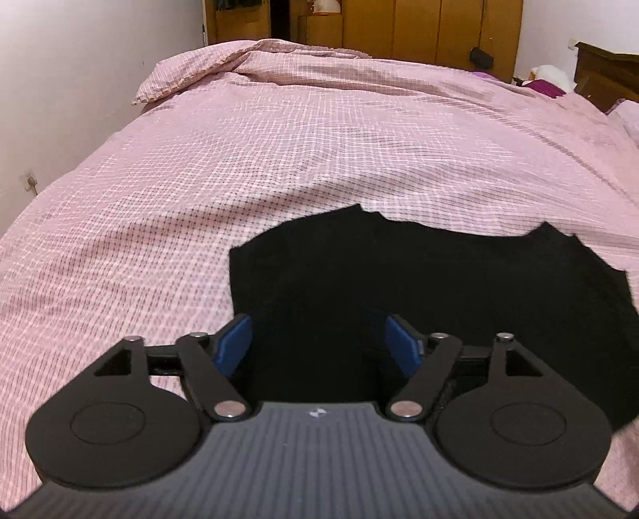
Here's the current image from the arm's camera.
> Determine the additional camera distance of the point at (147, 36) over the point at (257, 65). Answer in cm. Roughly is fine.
81
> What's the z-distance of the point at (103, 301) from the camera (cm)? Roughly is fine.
22
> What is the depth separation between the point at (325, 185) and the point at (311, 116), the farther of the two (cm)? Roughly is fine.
20
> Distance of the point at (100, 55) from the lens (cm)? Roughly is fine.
115
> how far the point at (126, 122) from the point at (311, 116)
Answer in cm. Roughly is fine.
181
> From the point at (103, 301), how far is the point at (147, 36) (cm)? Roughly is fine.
240
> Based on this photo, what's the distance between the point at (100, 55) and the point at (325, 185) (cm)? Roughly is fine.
195
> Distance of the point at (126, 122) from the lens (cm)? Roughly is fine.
160
